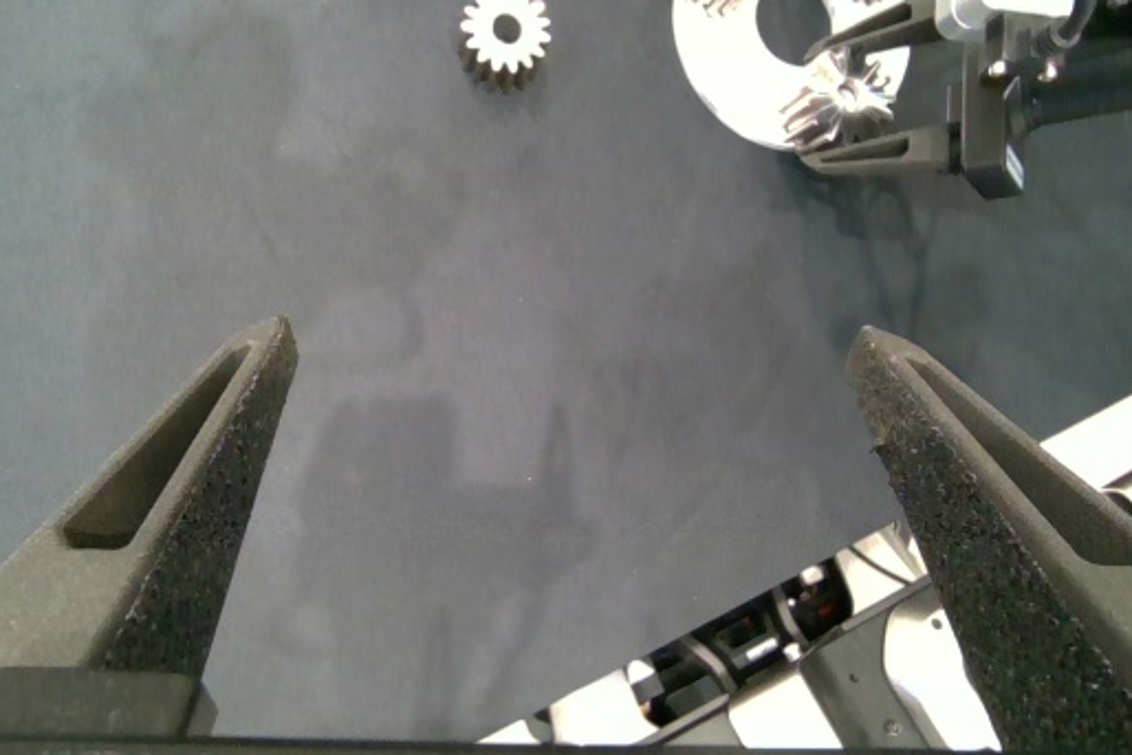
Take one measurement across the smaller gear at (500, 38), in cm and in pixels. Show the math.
True span ~ 4.1 cm
Opposite edges: (463, 38), (549, 38)
Apparent span = 549 - 463 = 86 px
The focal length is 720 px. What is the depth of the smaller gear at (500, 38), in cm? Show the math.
Depth = focal length * true span / apparent span = 720 * 4.1 / 86 = 34.3 cm
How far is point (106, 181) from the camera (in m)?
0.330
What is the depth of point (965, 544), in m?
0.091
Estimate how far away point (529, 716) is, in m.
0.360
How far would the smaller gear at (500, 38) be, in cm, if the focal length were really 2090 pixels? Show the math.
Depth = focal length * true span / apparent span = 2090 * 4.1 / 86 = 99.6 cm
